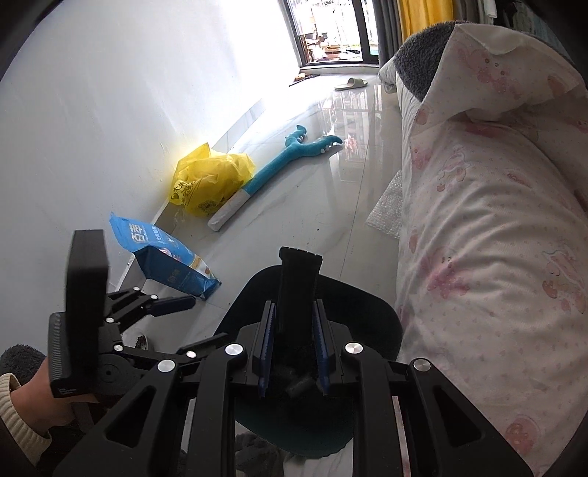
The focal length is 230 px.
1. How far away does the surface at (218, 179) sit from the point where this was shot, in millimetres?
The camera is 754 millimetres from the surface at (218, 179).
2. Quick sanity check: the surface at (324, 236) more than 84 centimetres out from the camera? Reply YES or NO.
NO
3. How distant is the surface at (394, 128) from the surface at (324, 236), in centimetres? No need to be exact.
My estimate is 70 centimetres.
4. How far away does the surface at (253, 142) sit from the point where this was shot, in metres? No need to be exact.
Around 1.07 metres.
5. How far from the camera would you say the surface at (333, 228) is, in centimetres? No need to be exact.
Depth: 67 centimetres.
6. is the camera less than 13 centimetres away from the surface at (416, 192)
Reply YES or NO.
NO
